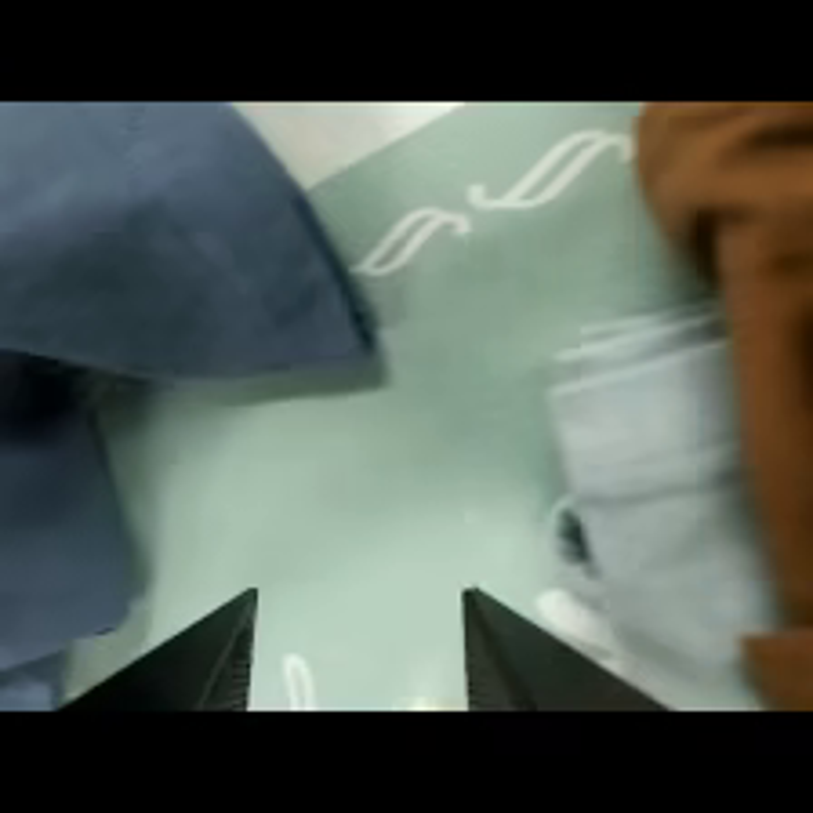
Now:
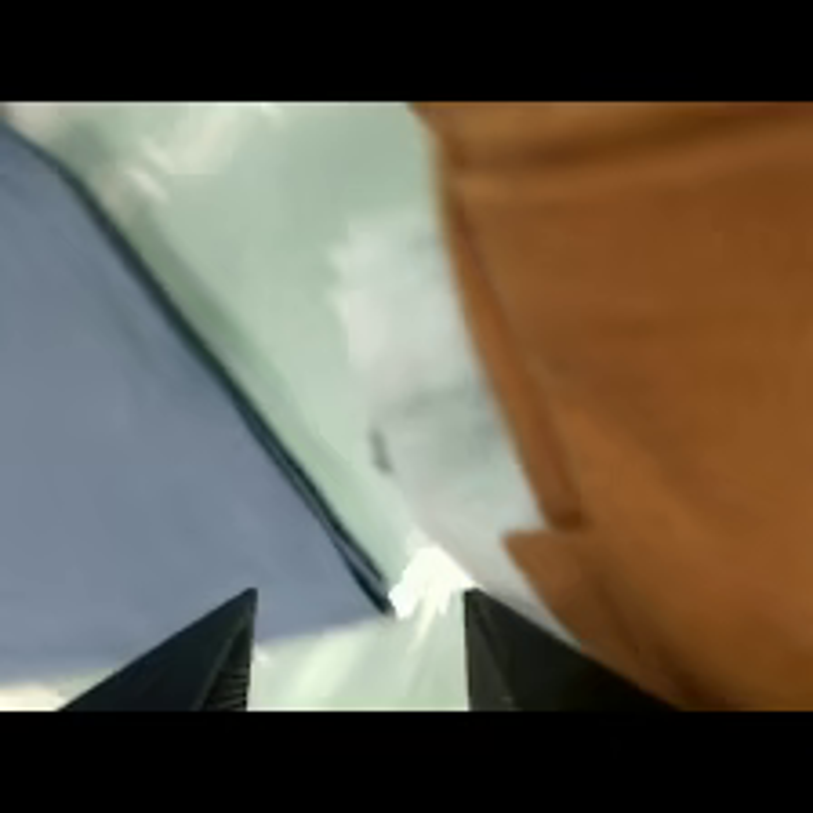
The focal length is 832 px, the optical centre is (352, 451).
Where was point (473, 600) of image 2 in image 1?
on the gripper
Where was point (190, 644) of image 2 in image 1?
on the gripper
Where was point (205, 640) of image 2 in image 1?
on the gripper
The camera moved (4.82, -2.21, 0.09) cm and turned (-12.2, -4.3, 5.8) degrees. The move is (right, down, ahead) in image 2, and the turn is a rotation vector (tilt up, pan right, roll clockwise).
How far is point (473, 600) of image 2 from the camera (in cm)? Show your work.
Same point in image 1: it moves with the camera, so can't triangulate
Depth by eye ≈ 18.8 cm
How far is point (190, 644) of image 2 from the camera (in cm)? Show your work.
Same point in image 1: it moves with the camera, so can't triangulate
Depth by eye ≈ 15.8 cm
